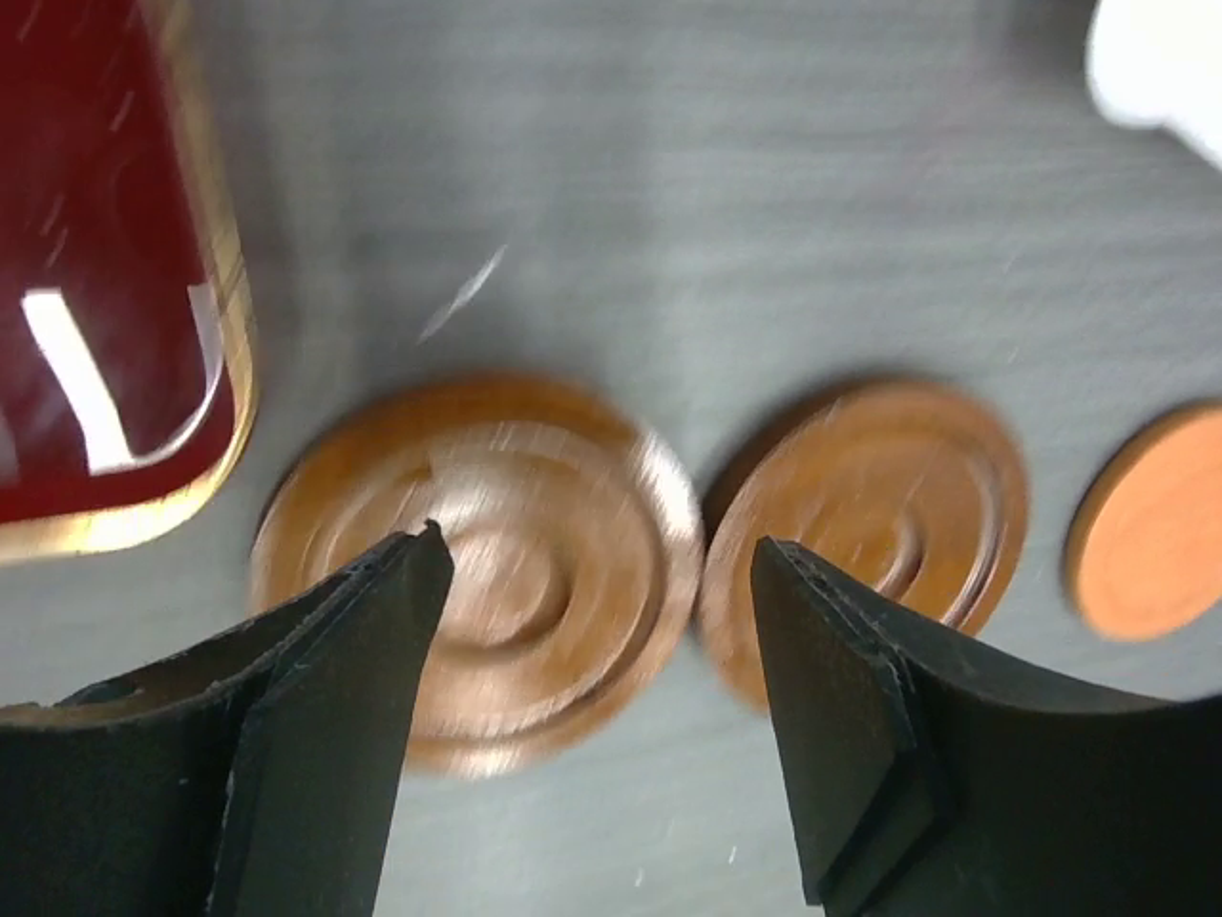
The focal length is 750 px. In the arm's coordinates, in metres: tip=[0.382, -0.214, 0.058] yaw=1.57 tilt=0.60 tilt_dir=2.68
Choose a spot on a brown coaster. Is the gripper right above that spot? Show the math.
Brown coaster: pixel (562, 505)
Spot straight below the gripper: (552, 488)
Error right in the image ≈ 0.002 m
Error up in the image ≈ -0.005 m
Image right, in the arm's axes = (cos(yaw), sin(yaw)) = (cos(1.57), sin(1.57)) = (0.001, 1.000)
Image up, in the arm's axes = (-sin(yaw), cos(yaw)) = (-1.000, 0.001)
Move = error right · image right + error up · image up = 0.002 · (0.001, 1.000) + (-0.005) · (-1.000, 0.001) = (0.005, 0.002) m
New position = tip + move = (0.382, -0.214) + (0.005, 0.002) = (0.387, -0.212) m
Length of the move = √(0.005² + 0.002²) = 0.005 m
Lined up (within 0.02 m)? 0.005 < 0.02, so yes
